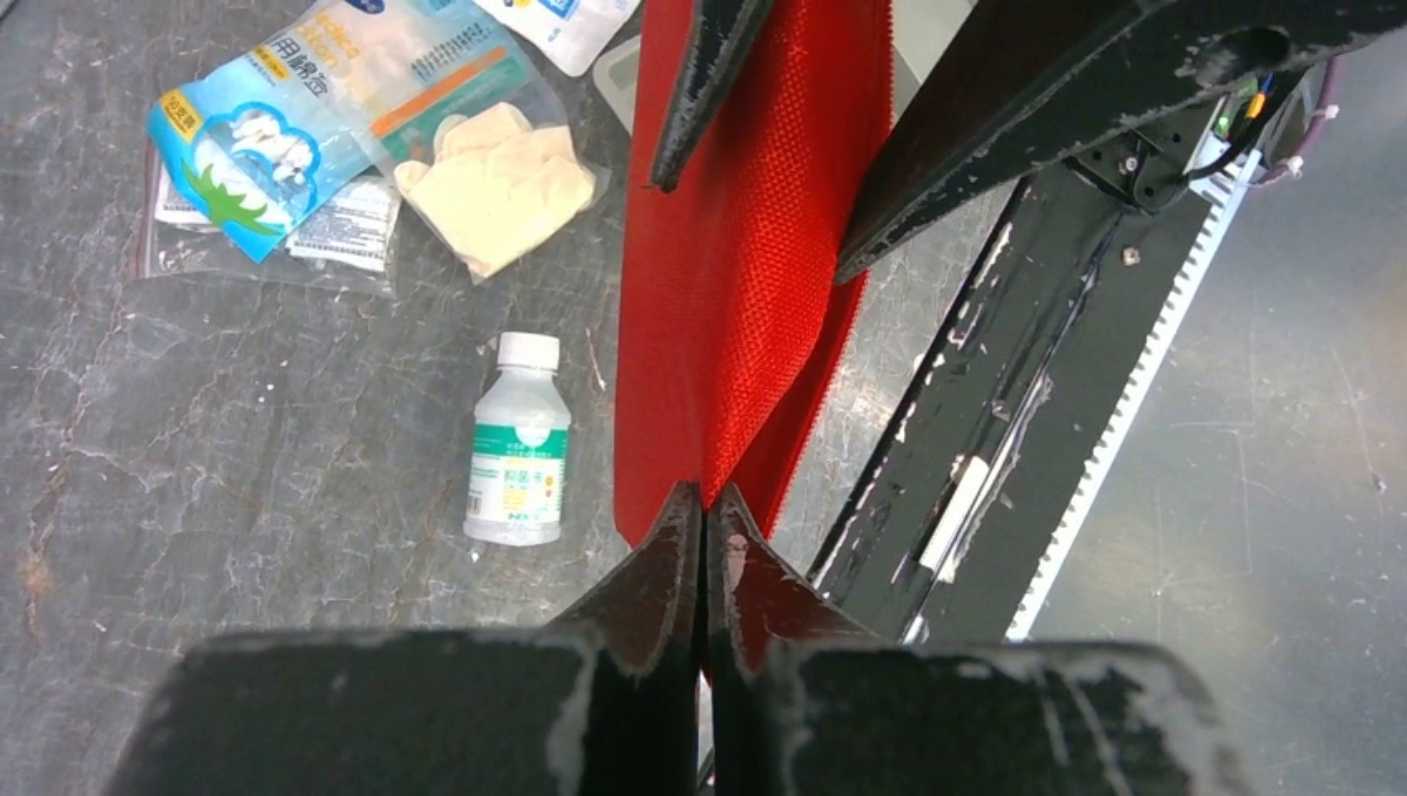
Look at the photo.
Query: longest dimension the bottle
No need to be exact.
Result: Approximately 4 inches.
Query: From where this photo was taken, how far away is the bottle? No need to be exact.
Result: Approximately 13 inches.
